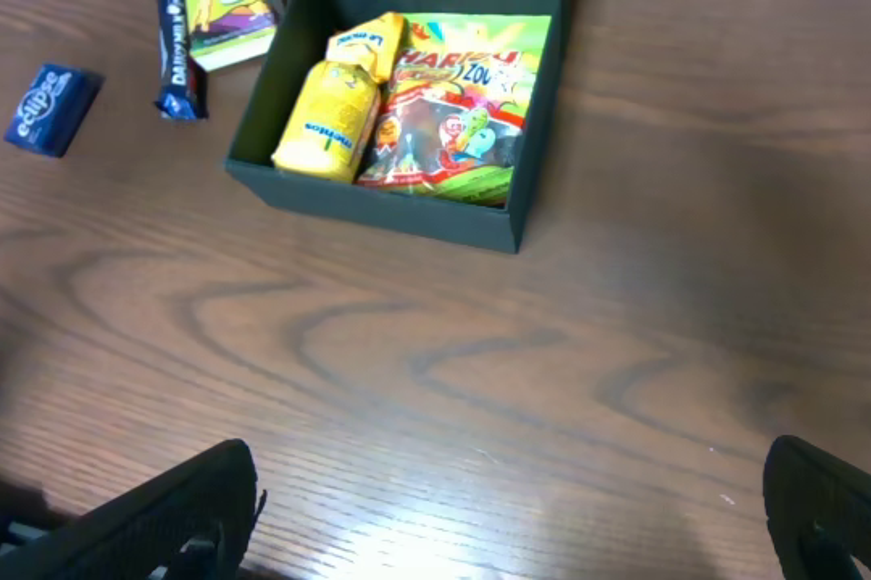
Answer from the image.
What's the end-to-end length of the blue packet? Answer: Approx. 0.080 m
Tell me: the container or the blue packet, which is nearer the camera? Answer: The container
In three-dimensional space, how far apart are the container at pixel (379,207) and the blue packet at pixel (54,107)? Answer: Approx. 0.314 m
